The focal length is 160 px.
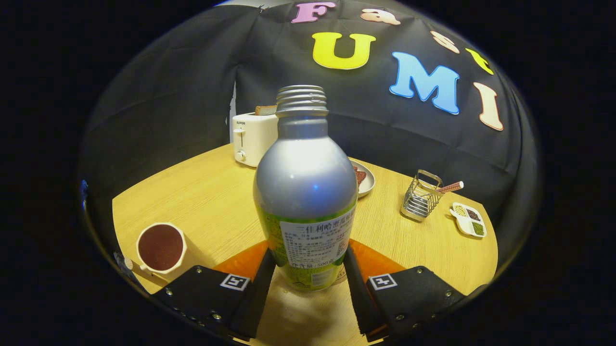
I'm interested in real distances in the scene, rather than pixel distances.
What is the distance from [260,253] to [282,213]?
0.218 ft

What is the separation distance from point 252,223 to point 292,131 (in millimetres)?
249

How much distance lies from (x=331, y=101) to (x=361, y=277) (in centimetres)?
71.3

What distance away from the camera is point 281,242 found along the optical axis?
86 mm

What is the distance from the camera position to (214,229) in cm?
24.2

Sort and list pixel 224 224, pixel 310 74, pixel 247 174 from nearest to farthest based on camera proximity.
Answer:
pixel 224 224
pixel 247 174
pixel 310 74

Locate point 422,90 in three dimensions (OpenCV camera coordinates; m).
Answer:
(0.448, -0.413, 0.412)

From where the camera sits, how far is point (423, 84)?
396 millimetres

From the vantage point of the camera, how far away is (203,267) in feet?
0.217

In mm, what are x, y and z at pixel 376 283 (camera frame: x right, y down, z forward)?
(36, 66, 63)

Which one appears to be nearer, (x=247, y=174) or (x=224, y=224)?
(x=224, y=224)

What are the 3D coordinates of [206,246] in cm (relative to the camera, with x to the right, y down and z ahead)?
(-18.6, 13.6, 20.6)

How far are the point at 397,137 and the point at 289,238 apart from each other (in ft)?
2.100

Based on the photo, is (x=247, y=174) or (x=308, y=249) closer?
(x=308, y=249)

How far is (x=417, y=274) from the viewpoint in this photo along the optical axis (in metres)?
0.060

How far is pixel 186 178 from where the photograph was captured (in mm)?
369

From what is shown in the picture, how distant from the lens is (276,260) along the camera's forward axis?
0.106 m

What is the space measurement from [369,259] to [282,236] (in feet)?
0.228

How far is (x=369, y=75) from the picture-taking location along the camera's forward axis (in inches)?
19.14

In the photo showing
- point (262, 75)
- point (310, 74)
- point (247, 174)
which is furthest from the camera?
point (262, 75)

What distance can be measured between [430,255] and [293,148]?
1.082ft

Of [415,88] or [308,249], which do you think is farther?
[415,88]

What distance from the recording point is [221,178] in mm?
383
